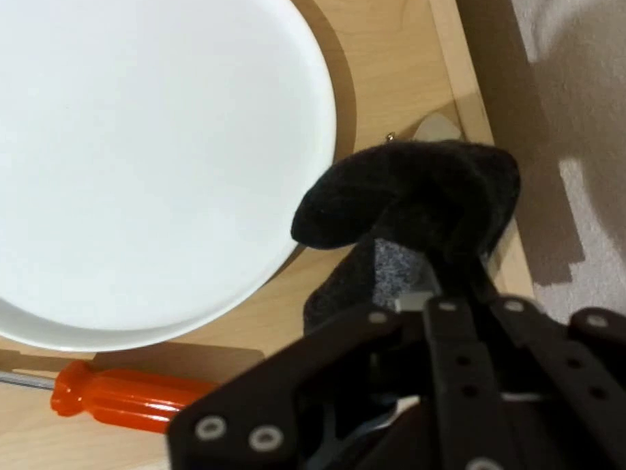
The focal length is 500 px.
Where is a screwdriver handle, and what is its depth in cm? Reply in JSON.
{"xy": [135, 396], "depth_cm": 25.9}
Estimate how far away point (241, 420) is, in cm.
8.6
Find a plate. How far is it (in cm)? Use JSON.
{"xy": [135, 150], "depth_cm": 30.5}
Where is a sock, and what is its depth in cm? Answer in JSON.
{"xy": [421, 197], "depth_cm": 15.7}
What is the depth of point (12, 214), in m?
0.291
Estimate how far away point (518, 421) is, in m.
0.090
